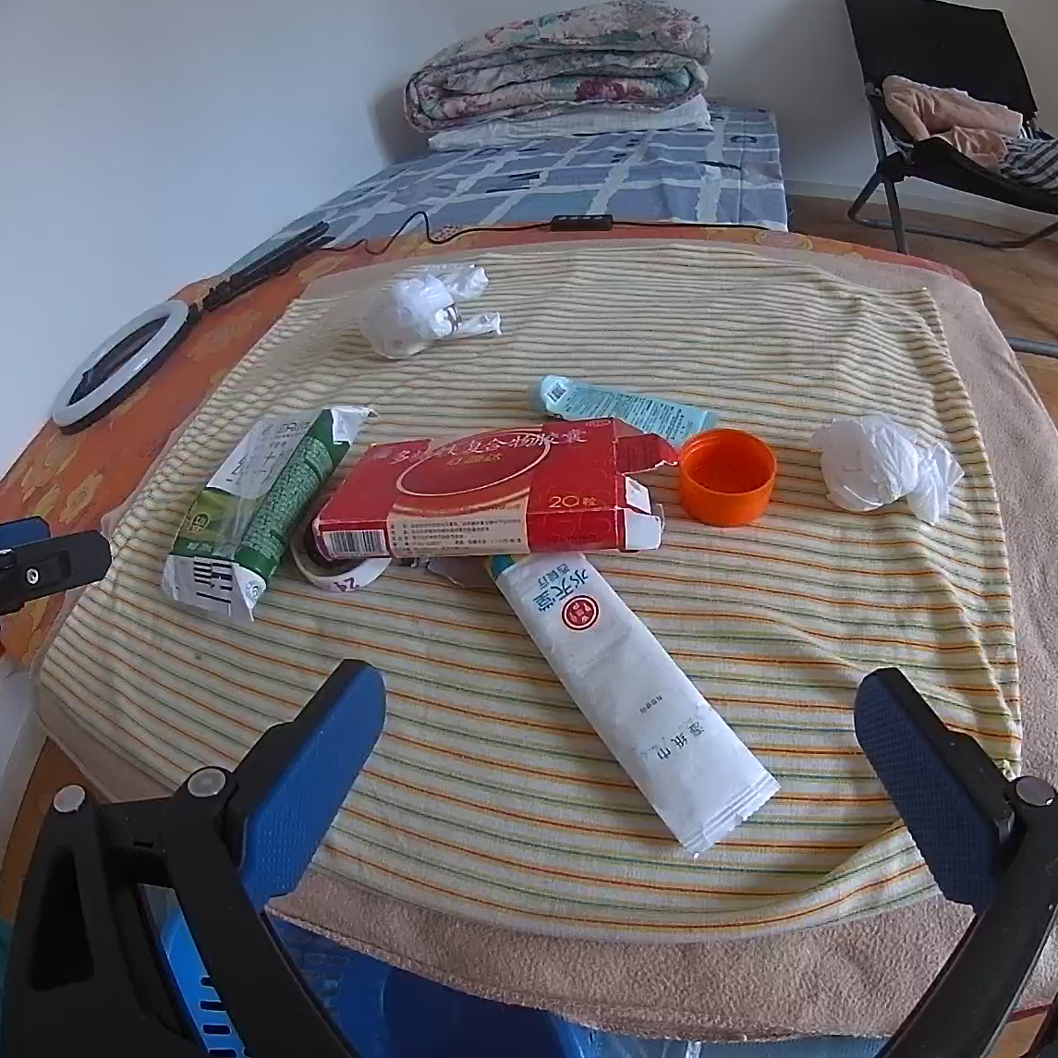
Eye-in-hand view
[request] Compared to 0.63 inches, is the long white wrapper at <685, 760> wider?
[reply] yes
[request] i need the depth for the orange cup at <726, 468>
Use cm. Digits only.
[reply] 27.7
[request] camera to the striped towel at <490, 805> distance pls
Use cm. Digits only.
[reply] 18.2
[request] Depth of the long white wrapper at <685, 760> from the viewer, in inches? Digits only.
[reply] 7.0
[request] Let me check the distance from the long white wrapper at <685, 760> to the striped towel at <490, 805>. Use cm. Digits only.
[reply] 7.3
